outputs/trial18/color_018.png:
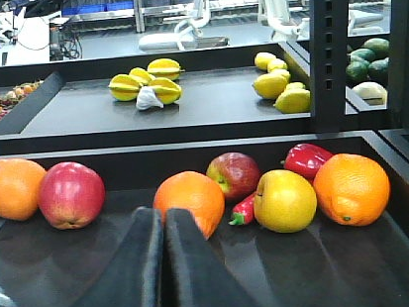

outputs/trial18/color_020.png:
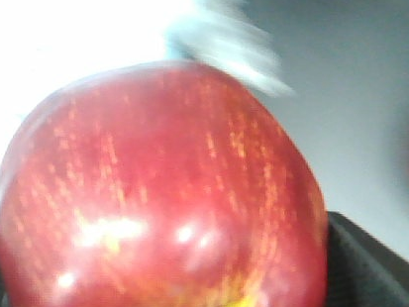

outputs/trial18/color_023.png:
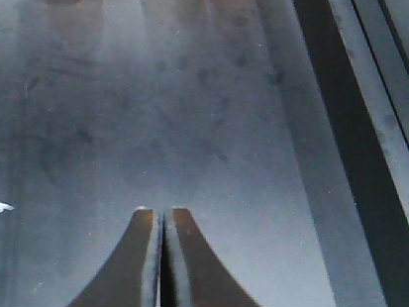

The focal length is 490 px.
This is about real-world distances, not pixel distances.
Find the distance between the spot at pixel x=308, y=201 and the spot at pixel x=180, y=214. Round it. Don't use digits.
Thirty-eight centimetres.
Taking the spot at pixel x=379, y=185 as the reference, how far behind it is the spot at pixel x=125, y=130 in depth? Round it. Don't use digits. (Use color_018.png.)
Twenty-five centimetres.
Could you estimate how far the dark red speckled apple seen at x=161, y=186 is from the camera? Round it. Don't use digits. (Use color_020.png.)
Nine centimetres.
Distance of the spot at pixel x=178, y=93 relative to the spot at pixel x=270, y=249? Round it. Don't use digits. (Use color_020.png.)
Four centimetres.
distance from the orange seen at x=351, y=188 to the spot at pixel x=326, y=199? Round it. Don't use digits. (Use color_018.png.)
Three centimetres.
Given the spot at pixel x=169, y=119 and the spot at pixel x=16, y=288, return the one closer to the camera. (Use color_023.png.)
The spot at pixel x=16, y=288.
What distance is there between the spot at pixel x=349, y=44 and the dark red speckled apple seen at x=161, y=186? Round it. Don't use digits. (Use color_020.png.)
Thirty centimetres.
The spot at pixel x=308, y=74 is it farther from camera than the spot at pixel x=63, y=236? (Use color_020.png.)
Yes.
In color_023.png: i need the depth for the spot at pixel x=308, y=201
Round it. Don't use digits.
Forty-eight centimetres.
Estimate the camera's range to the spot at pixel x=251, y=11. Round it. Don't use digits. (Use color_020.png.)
Thirty-six centimetres.
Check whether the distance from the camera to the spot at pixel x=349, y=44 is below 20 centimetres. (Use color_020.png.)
No.
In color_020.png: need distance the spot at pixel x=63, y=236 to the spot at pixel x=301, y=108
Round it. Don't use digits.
Twenty-nine centimetres.
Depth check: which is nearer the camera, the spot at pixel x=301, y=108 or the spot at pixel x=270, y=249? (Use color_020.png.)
The spot at pixel x=270, y=249.
